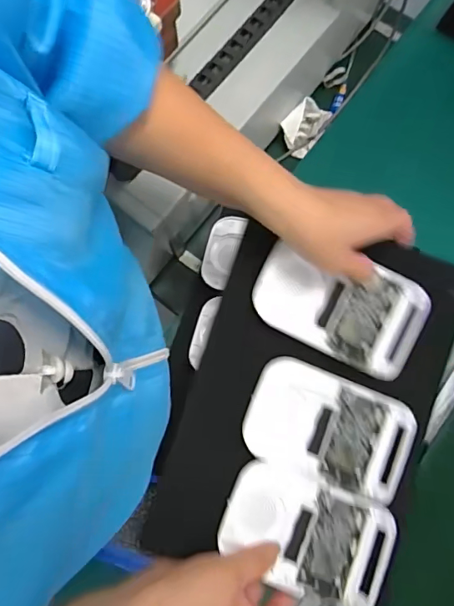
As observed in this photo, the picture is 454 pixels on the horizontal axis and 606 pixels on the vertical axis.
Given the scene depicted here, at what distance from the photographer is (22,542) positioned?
0.198 m

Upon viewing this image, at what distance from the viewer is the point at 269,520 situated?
0.458 metres

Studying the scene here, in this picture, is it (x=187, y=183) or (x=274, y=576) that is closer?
(x=187, y=183)

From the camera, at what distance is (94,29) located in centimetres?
29.8

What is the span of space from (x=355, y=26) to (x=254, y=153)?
0.533m

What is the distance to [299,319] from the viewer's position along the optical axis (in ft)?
1.553

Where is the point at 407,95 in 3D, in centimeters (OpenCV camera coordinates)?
(32.8, -37.6, 84.8)

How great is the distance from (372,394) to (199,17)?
485mm

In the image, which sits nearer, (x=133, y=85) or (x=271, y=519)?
(x=133, y=85)

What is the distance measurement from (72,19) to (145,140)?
8.9cm

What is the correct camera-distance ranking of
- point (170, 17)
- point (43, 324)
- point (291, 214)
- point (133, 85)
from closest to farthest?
point (43, 324) < point (133, 85) < point (291, 214) < point (170, 17)

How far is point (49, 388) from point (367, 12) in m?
0.782

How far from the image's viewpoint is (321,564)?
17.71 inches

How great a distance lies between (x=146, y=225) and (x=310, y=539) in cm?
36.9

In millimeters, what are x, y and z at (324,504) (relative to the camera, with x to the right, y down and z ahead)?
(96, 200, 464)

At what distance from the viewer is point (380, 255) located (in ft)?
1.564

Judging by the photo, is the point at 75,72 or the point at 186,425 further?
the point at 186,425

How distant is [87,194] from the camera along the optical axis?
0.249 m

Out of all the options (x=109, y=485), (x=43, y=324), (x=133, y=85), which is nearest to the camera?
(x=43, y=324)

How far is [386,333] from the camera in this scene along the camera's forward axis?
47.8cm

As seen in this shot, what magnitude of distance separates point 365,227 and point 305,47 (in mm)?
307

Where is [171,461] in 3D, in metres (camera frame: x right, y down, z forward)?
(-0.070, 0.200, 0.590)

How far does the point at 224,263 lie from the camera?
59.3cm
